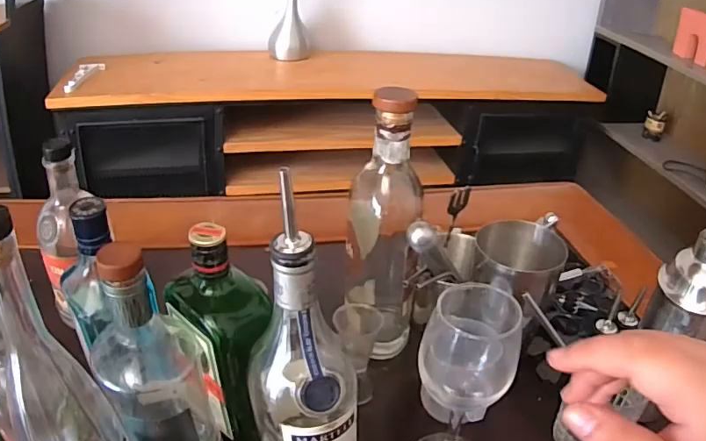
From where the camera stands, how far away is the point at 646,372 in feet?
0.61

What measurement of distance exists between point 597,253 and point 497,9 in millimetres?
1180

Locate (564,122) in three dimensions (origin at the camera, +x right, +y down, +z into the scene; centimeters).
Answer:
(75.4, -34.7, 180.6)

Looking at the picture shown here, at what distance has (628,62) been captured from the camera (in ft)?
6.20

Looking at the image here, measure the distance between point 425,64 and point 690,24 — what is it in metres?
1.04

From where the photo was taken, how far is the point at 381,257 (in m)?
0.54

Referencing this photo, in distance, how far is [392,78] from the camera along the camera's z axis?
164.6cm

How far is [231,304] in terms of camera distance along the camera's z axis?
43.2 cm

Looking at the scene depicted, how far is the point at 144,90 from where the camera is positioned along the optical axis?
140.0 centimetres

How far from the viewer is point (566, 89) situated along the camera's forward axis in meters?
1.74

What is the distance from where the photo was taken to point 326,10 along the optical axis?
1707 millimetres

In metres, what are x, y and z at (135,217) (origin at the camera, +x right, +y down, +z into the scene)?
(-0.330, 0.002, 0.771)

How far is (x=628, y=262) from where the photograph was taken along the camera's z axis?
2.540ft

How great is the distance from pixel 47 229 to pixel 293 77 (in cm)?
122.2

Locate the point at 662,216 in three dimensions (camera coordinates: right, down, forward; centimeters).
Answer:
(117.5, 0.8, 182.7)

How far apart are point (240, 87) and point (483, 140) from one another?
2.646 feet

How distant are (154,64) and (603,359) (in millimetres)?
1579
